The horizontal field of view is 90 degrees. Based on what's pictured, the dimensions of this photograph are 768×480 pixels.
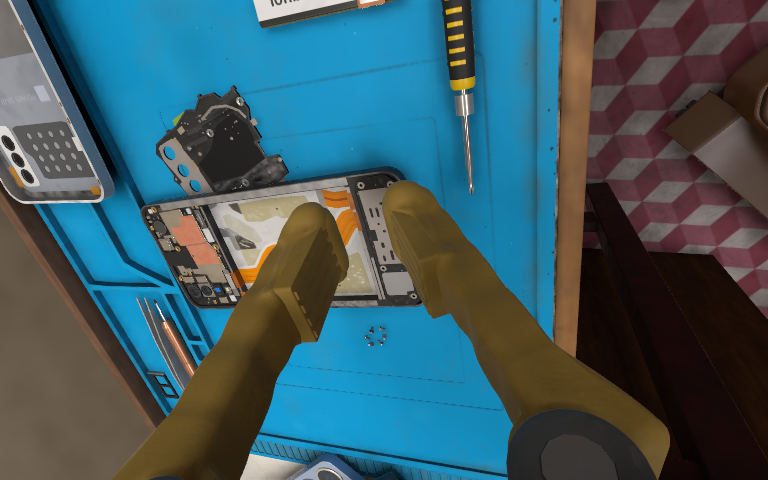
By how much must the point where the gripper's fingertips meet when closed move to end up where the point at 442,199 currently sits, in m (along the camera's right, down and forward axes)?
(0.032, -0.014, 0.033)

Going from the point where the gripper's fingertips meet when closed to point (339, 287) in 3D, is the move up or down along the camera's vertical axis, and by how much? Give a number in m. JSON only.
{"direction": "down", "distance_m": 0.030}

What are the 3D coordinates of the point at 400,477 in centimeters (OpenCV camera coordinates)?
(1.2, 17.5, 28.4)

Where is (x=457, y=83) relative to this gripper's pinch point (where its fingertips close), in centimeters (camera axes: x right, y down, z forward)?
(3.2, -5.1, -0.1)

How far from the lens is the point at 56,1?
17.6 cm

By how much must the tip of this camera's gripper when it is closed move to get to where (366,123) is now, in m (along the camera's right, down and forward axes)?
(-0.001, -0.045, 0.027)

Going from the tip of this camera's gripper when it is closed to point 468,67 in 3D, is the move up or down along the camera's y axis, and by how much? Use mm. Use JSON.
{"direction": "up", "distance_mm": 55}

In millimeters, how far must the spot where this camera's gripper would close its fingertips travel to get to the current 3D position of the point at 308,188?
54

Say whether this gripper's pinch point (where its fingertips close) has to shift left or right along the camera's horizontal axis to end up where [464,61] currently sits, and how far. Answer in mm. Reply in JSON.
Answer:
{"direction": "right", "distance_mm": 34}

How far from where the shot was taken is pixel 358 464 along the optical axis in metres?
0.291

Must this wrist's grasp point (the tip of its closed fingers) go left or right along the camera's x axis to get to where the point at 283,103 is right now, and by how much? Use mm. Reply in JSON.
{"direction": "left", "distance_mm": 37}

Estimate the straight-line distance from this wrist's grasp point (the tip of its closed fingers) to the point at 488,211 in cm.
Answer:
6.0

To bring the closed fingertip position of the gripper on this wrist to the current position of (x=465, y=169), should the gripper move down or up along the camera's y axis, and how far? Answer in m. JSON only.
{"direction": "up", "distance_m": 0.025}

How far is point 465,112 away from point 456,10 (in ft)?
0.106

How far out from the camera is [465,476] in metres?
0.256

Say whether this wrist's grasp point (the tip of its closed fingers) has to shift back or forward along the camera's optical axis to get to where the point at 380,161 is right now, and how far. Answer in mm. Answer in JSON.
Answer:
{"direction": "forward", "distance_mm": 33}

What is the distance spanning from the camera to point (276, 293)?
10.1cm

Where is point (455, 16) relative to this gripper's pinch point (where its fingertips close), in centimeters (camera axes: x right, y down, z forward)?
(3.0, -6.8, -1.0)
